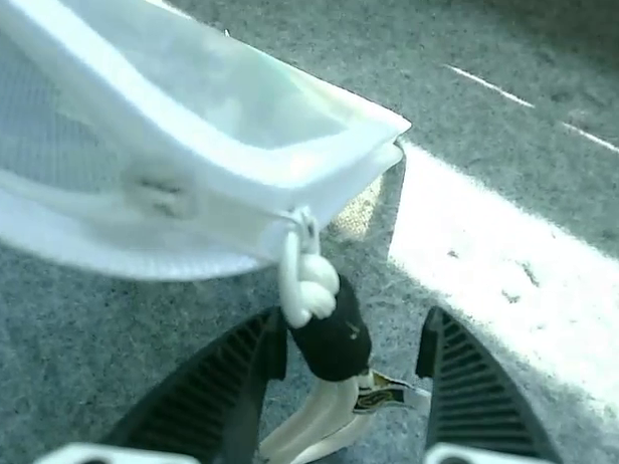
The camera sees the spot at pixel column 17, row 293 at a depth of 0.219 meters.
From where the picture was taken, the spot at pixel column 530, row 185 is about 0.235 meters away.
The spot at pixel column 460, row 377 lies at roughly 0.098 meters from the camera.
